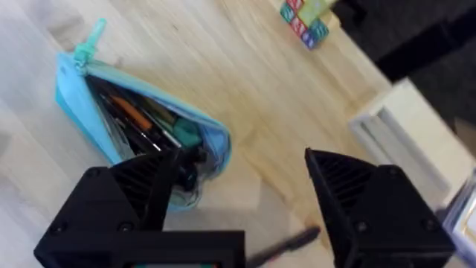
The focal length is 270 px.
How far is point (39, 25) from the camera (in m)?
0.363
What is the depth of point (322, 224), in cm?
39.9
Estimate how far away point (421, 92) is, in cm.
172.3
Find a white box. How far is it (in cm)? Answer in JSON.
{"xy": [393, 118], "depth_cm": 42.0}
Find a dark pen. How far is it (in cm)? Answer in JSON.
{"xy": [286, 246], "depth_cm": 37.0}
